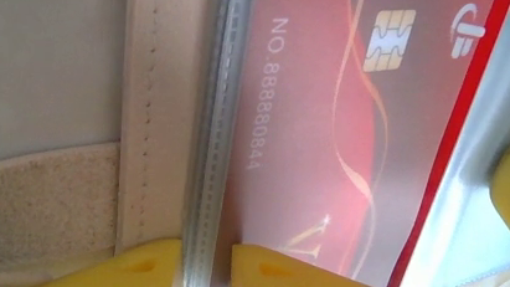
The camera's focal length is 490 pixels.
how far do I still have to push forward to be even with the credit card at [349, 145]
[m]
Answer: 0.008 m along the approach axis.
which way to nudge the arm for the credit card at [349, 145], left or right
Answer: From what I can see, right.
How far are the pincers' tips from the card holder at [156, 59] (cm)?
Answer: The fingertips are 4.5 cm from the card holder at [156, 59].
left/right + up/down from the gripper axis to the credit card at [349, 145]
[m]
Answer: The sideways and vertical offset from the gripper's axis to the credit card at [349, 145] is 0.026 m to the right and 0.022 m up.
